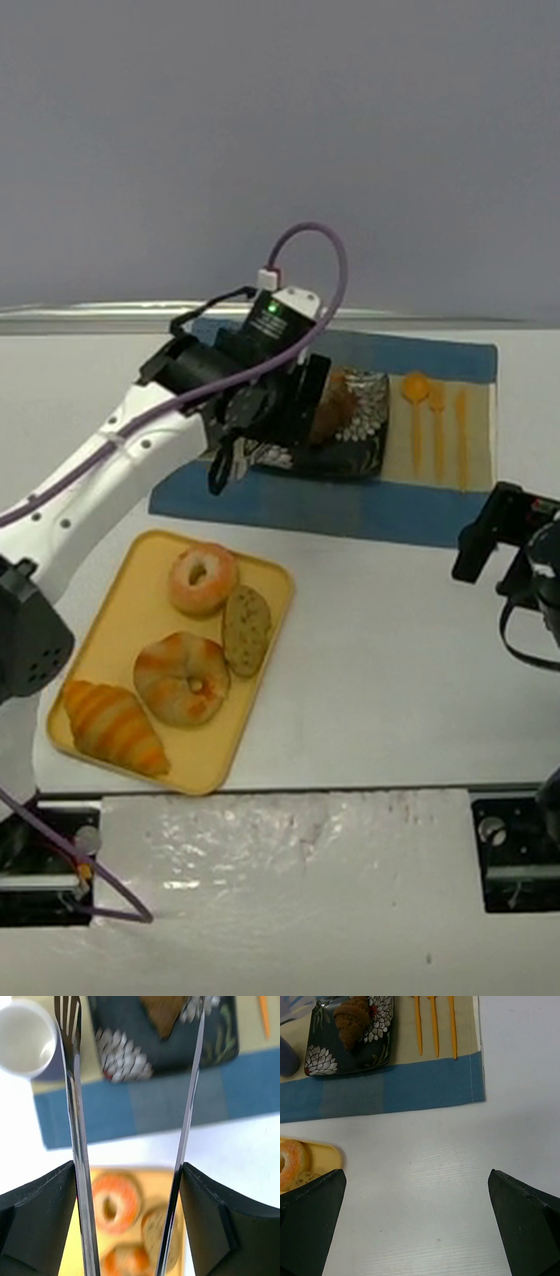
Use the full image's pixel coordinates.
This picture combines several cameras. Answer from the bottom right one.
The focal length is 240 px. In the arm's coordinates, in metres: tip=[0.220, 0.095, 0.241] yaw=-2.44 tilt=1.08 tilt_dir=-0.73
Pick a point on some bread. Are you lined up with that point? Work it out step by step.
Bread: pixel (351, 1020)
Going straight down, the gripper lands at: (459, 1185)
Gap right in the picture ≈ -0.187 m
Gap up in the picture ≈ 0.314 m
Picture right, in the arm's axes = (cos(yaw), sin(yaw)) = (cos(-2.44), sin(-2.44)) = (-0.764, -0.645)
Picture up, in the arm's axes = (-sin(yaw), cos(yaw)) = (0.645, -0.764)
Move = gap right × picture right + gap up × picture up = -0.187 × (-0.764, -0.645) + 0.314 × (0.645, -0.764) = (0.345, -0.119) m
Target = tip + move = (0.220, 0.095) + (0.345, -0.119) = (0.565, -0.024) m
Distance to move = √(0.345² + (-0.119)²) = 0.365 m
Lined up (within 0.02 m)? 0.365 ≥ 0.02, so no
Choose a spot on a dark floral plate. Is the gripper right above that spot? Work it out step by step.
Dark floral plate: pixel (371, 1054)
Going straight down, the gripper lands at: (459, 1185)
Gap right in the picture ≈ -0.156 m
Gap up in the picture ≈ 0.252 m
Picture right, in the arm's axes = (cos(yaw), sin(yaw)) = (cos(-2.44), sin(-2.44)) = (-0.764, -0.645)
Picture up, in the arm's axes = (-sin(yaw), cos(yaw)) = (0.645, -0.764)
Move = gap right × picture right + gap up × picture up = -0.156 × (-0.764, -0.645) + 0.252 × (0.645, -0.764) = (0.282, -0.092) m
Target = tip + move = (0.220, 0.095) + (0.282, -0.092) = (0.502, 0.003) m
Distance to move = √(0.282² + (-0.092)²) = 0.297 m
Lined up (within 0.02 m)? 0.297 ≥ 0.02, so no
